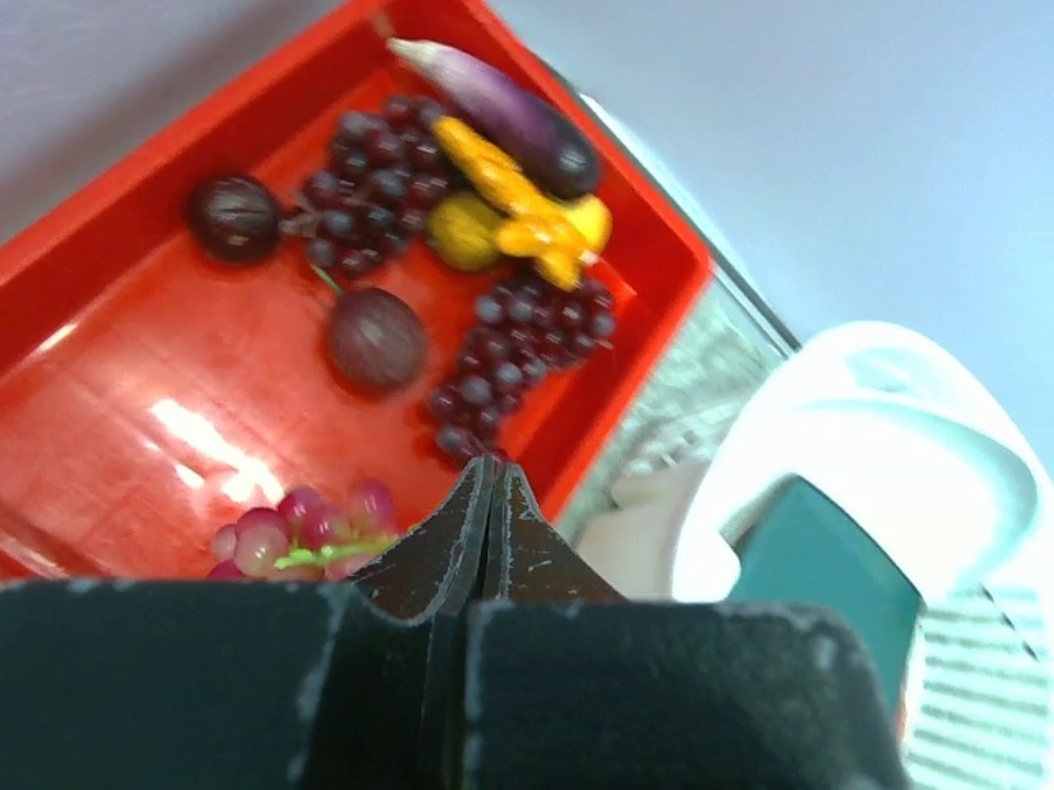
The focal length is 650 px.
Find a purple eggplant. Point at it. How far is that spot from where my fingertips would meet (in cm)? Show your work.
Where the fingertips would meet: at (499, 475), depth ≈ 14.9 cm
Purple eggplant: at (529, 127), depth ≈ 41.7 cm
Forward = object depth - fingertip depth = 41.7 - 14.9 = 26.8 cm
Right of the fingertips ≈ 0.9 cm
Down from the fingertips ≈ -19.4 cm
Straight-line distance = sqrt(forward^2 + right^2 + down^2) = sqrt(26.8^2 + 0.9^2 + (-19.4)^2) = 33.1 cm
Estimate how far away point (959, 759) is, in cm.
51.7
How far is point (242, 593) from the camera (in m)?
0.03
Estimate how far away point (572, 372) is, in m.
0.48
